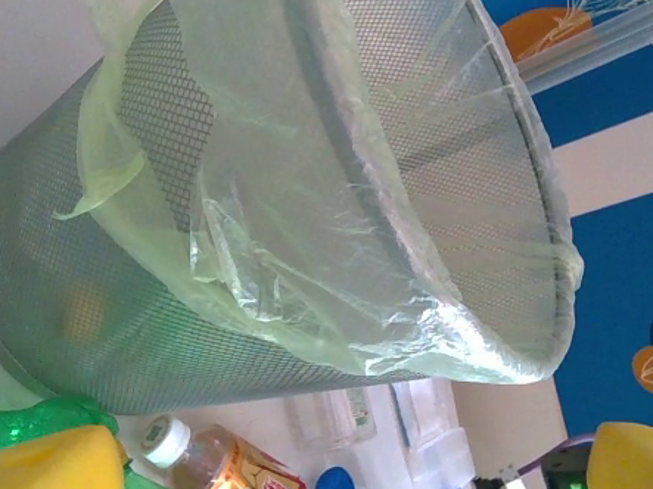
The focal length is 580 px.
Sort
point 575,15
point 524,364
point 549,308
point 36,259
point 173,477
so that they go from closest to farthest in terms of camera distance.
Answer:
point 524,364 → point 36,259 → point 549,308 → point 173,477 → point 575,15

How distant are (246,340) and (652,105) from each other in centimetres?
75.8

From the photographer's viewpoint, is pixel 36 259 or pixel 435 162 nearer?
pixel 36 259

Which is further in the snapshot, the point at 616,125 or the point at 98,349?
the point at 616,125

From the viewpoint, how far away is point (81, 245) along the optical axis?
0.874 ft

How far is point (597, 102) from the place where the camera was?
0.826m

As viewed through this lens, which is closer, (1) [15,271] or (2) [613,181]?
(1) [15,271]

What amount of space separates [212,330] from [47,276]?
100mm

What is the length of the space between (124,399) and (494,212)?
0.838ft

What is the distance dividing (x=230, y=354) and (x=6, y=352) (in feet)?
0.531

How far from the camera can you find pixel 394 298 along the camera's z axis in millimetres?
175

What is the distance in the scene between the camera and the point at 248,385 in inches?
11.12

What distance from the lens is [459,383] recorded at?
34.23 inches

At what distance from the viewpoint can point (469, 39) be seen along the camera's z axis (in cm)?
37.5

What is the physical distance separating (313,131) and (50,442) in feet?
0.343

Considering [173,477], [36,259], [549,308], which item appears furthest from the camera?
[173,477]

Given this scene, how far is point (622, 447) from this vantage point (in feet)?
0.269

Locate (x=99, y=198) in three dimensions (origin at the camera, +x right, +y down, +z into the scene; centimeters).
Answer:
(-8.6, -1.8, 22.3)

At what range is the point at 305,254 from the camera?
180mm

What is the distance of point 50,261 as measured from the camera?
0.284 metres

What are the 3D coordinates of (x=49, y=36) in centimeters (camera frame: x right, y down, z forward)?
(-20.9, -15.8, 44.0)

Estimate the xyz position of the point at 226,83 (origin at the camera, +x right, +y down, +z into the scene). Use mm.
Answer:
(-28, -46, 164)
